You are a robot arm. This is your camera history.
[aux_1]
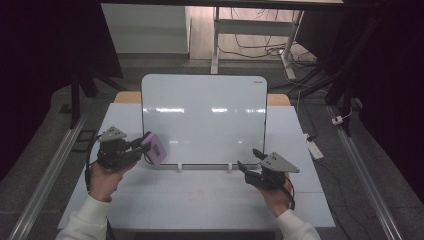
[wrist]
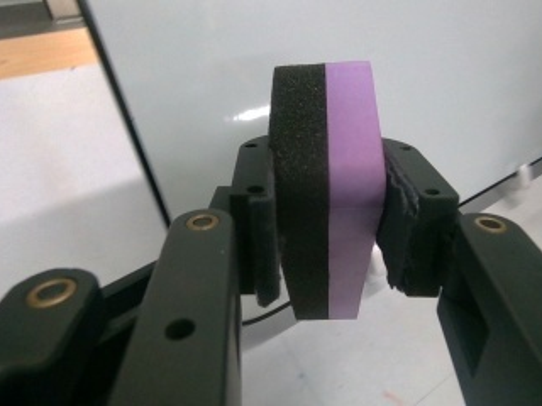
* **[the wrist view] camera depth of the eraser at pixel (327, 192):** 9.8 cm.
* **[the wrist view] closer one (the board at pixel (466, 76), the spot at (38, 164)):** The board at pixel (466, 76).
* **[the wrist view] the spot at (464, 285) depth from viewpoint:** 7.4 cm.
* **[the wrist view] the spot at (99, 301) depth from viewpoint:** 6.5 cm.
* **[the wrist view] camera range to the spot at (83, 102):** 33.8 cm.
